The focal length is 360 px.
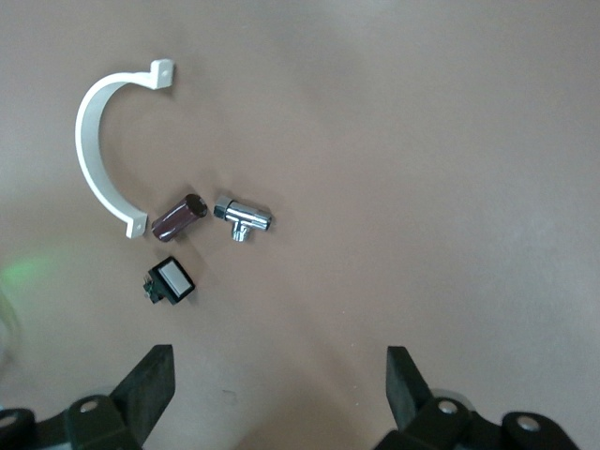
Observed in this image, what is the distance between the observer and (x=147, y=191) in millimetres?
419

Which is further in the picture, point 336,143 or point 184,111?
point 184,111

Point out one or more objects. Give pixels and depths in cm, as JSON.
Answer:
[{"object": "white clip", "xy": [89, 141], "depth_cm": 40.3}, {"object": "little black switch", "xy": [169, 282], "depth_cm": 41.8}, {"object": "chrome fitting", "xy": [242, 218], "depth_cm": 37.2}]

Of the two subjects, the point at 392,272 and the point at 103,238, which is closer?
the point at 392,272

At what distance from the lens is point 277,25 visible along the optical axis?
319 millimetres

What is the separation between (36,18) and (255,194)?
299 millimetres

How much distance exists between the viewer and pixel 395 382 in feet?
0.447

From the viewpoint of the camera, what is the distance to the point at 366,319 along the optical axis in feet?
1.289

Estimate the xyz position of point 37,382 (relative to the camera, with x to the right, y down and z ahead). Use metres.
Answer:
(-0.452, 0.263, 0.615)

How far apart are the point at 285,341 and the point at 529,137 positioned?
325 millimetres

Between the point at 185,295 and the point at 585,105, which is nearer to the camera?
the point at 585,105

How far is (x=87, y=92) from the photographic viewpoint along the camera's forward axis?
1.301ft

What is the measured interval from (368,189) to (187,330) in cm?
30.1

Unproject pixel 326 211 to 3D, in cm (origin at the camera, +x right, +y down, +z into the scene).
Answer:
(2.4, -1.8, 36.4)

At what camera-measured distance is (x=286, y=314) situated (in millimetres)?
421

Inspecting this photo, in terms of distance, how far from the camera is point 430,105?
0.306 metres

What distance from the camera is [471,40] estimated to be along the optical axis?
0.926 feet

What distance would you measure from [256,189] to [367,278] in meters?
0.148
